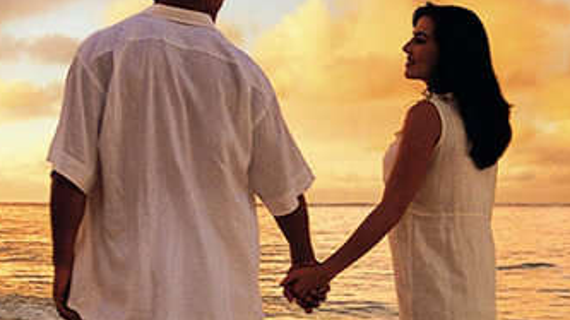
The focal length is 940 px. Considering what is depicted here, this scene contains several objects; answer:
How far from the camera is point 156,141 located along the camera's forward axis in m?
2.67

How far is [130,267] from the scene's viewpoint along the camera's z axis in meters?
2.63

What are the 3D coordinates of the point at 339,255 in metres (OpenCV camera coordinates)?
(0.19, 0.33, 3.19)

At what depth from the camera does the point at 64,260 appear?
2681 mm

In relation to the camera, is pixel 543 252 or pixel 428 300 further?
pixel 543 252

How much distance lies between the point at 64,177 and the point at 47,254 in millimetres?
29178

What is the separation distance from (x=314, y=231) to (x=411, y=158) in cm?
4574

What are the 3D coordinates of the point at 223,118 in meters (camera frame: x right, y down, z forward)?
(-0.18, -0.12, 2.72)

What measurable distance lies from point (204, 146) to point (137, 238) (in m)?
0.32

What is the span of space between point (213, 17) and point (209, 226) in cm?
64

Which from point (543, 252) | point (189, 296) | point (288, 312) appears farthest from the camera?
point (543, 252)

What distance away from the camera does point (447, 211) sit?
3.23 m

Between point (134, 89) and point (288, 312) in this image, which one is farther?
point (288, 312)

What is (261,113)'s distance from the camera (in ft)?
9.27

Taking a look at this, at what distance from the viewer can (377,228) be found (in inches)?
124

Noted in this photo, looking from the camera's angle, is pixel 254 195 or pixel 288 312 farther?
pixel 288 312

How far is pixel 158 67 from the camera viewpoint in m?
2.70

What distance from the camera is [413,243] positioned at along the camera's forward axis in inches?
128

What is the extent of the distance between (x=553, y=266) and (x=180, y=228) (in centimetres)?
2461

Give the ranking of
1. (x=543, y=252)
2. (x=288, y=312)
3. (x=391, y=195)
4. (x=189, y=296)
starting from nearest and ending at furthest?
(x=189, y=296) < (x=391, y=195) < (x=288, y=312) < (x=543, y=252)

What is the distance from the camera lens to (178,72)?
2711mm

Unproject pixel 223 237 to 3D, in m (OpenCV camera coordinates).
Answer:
(-0.18, 0.22, 2.69)

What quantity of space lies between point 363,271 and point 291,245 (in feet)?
72.1
